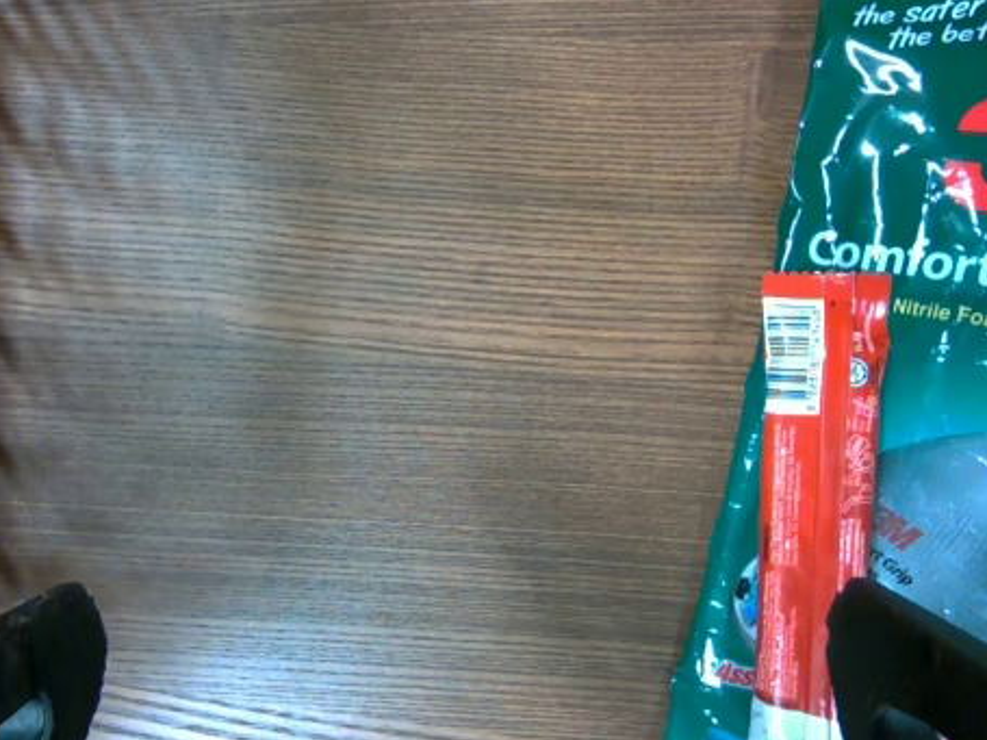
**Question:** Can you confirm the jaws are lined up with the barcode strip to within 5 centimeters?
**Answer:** No

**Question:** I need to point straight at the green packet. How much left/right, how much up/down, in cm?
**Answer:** Right: 13.3 centimeters, up: 4.0 centimeters

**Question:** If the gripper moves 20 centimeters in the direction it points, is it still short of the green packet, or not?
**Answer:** No

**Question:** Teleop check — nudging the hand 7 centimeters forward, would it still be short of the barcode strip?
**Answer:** Yes

